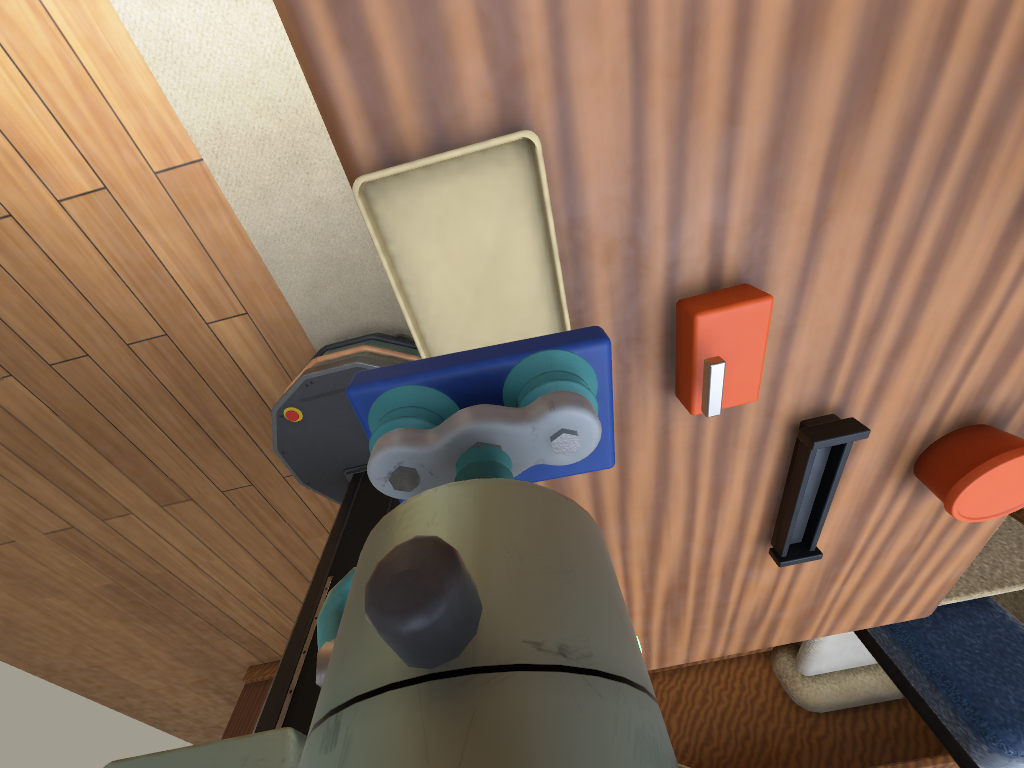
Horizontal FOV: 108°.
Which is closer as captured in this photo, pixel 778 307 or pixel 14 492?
pixel 778 307

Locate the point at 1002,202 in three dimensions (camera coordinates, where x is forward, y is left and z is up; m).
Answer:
(0.284, -0.375, 0.139)

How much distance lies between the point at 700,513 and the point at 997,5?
0.456 m

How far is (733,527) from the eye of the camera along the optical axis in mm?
479

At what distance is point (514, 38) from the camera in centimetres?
21.2

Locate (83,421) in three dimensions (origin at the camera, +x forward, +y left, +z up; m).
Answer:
(1.247, 1.439, -0.126)

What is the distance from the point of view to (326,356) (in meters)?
1.004

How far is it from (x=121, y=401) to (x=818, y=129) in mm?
1789

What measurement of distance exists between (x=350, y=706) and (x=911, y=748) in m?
2.156

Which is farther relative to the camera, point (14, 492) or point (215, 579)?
point (215, 579)

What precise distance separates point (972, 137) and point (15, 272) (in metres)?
1.806

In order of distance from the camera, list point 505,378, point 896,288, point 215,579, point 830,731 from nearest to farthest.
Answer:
1. point 505,378
2. point 896,288
3. point 830,731
4. point 215,579

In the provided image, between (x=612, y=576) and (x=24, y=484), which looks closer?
(x=612, y=576)

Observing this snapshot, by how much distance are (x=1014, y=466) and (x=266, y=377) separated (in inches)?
61.30

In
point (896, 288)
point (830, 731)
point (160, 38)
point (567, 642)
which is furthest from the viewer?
point (830, 731)

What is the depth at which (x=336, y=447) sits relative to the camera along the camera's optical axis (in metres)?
1.068

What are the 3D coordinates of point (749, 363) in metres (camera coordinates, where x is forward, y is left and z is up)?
(0.302, -0.193, 0.017)

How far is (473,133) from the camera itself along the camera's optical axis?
0.770 feet

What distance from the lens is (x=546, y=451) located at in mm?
109

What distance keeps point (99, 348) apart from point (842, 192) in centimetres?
171.0

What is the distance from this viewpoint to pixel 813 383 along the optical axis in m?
0.364

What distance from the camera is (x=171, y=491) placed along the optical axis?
144.1cm

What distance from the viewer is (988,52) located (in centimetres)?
23.3
